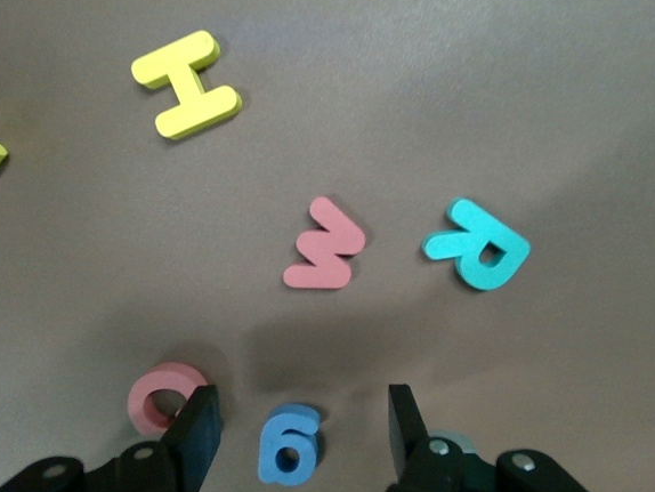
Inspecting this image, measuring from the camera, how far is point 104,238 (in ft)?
0.58

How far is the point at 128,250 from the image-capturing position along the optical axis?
0.580 feet

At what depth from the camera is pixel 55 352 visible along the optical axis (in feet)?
0.61

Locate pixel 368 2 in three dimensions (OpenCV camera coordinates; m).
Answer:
(0.015, -0.088, 0.158)

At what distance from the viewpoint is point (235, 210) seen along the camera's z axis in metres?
0.17

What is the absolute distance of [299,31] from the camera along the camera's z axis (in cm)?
16.1

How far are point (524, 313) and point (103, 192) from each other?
0.569 feet

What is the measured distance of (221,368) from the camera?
0.18m

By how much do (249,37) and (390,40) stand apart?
0.171 feet

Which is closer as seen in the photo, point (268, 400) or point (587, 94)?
point (587, 94)

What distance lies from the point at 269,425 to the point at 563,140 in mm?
159

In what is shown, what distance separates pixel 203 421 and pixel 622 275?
0.16 metres

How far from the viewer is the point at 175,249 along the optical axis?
17.6cm

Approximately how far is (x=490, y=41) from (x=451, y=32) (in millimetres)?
15

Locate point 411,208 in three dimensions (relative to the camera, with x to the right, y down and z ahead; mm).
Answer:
(32, -15, 170)

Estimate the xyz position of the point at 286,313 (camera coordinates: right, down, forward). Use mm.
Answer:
(-16, 27, 179)

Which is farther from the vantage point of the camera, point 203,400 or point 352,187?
point 352,187

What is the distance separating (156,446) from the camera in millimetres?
115

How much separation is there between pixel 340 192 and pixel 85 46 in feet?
0.36

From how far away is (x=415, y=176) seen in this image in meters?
0.17
